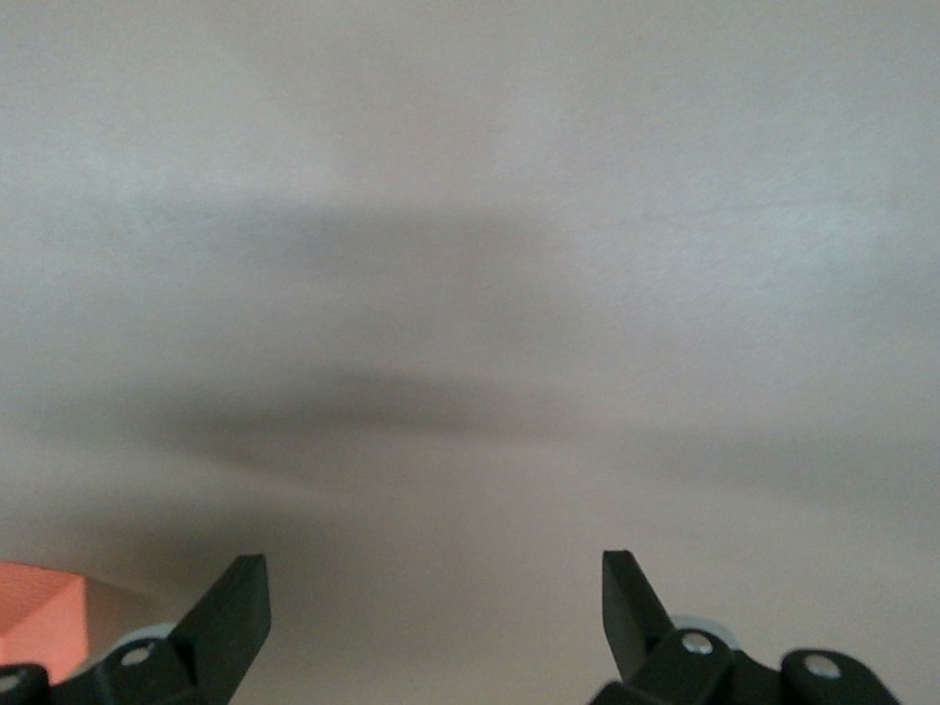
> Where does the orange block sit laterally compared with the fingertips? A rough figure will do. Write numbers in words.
Left twenty-five centimetres
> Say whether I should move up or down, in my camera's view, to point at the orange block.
Down
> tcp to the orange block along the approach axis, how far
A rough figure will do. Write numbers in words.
Seventeen centimetres
